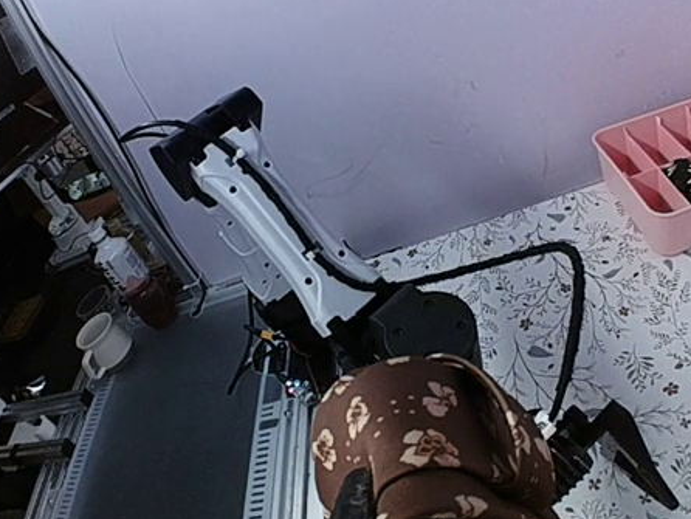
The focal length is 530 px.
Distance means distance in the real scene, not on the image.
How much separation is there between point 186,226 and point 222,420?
381 mm

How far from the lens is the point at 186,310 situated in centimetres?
98.2

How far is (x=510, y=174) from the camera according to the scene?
84.8cm

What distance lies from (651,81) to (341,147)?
0.53 m

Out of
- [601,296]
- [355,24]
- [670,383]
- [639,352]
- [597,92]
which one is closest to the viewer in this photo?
[670,383]

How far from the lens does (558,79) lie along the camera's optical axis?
2.423 feet

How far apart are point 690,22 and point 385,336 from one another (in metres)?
0.74

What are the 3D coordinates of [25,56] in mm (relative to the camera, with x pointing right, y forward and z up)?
(-582, 782, 348)

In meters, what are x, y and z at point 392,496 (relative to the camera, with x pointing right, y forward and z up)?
(0.007, 0.080, -0.039)

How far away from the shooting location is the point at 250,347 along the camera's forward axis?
2.684 ft

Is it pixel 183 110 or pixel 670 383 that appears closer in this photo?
pixel 670 383

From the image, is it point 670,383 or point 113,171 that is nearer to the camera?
point 670,383

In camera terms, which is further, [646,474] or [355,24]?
[355,24]

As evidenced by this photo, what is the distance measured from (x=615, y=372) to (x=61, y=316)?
3.01 metres

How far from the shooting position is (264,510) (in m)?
0.59

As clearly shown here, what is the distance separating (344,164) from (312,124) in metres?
0.09

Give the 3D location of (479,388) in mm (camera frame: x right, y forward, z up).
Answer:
(27, 105, -27)

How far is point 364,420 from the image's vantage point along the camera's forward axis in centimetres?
10.0

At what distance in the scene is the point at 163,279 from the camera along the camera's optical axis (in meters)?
1.01

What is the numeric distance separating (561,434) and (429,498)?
214 millimetres

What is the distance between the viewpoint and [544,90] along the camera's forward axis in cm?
75.1

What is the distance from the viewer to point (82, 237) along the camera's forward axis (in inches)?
53.25

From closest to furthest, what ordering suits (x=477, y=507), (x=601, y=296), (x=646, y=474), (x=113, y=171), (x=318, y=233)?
(x=477, y=507) → (x=646, y=474) → (x=318, y=233) → (x=601, y=296) → (x=113, y=171)
